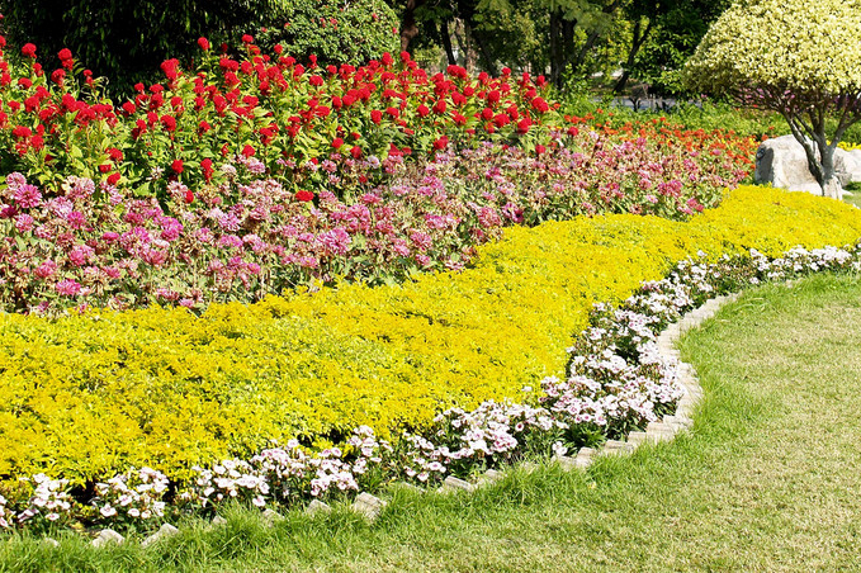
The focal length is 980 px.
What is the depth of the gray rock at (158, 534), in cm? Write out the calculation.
Edges: (140, 542), (177, 527)
True size ≈ 12.9 cm
Apparent size = sqrt((177 - 140)^2 + (542 - 527)^2) = 40 px
Depth = focal length * true size / apparent size = 980 * 12.9 / 40 = 316.1 cm
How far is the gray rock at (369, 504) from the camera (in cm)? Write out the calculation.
Edges: (355, 497), (379, 512)
True size ≈ 10.3 cm
Apparent size = sqrt((379 - 355)^2 + (512 - 497)^2) = 28 px
Depth = focal length * true size / apparent size = 980 * 10.3 / 28 = 360.5 cm
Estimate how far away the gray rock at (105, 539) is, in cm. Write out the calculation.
Edges: (90, 542), (125, 538)
True size ≈ 11.0 cm
Apparent size = sqrt((125 - 90)^2 + (542 - 538)^2) = 35 px
Depth = focal length * true size / apparent size = 980 * 11.0 / 35 = 308.0 cm
